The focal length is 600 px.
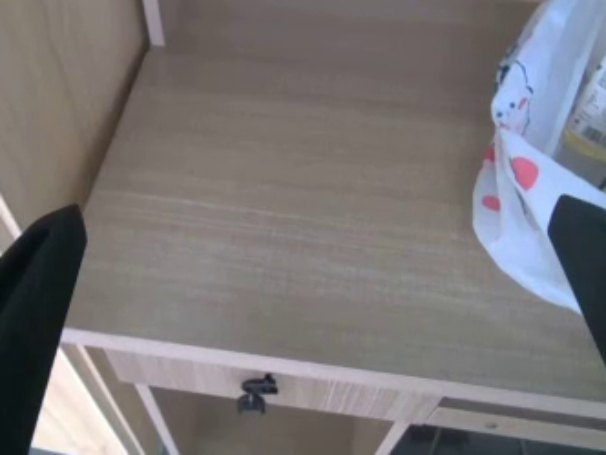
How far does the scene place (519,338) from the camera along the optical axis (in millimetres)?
467

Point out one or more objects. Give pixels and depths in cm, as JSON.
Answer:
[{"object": "white plastic shopping bag", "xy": [533, 227], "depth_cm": 47.3}]

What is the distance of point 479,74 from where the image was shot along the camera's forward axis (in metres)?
0.645

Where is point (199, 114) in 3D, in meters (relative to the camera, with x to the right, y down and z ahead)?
(-0.099, -0.107, 0.578)

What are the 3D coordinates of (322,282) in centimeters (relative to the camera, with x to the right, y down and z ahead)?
(1.4, 4.4, 48.1)

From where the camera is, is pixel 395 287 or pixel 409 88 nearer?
pixel 395 287

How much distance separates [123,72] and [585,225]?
542mm

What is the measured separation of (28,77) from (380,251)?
298mm

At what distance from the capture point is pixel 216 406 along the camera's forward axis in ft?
3.304

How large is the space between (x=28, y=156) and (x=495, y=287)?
373 millimetres

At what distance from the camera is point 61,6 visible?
0.453 m

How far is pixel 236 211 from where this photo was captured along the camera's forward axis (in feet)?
1.688

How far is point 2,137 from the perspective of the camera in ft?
1.311

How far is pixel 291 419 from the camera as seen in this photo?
3.324ft

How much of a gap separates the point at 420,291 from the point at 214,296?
16.1cm

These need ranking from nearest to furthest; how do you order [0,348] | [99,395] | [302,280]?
[0,348] → [302,280] → [99,395]

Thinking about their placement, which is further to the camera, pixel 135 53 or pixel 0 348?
pixel 135 53

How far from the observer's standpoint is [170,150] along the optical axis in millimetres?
548
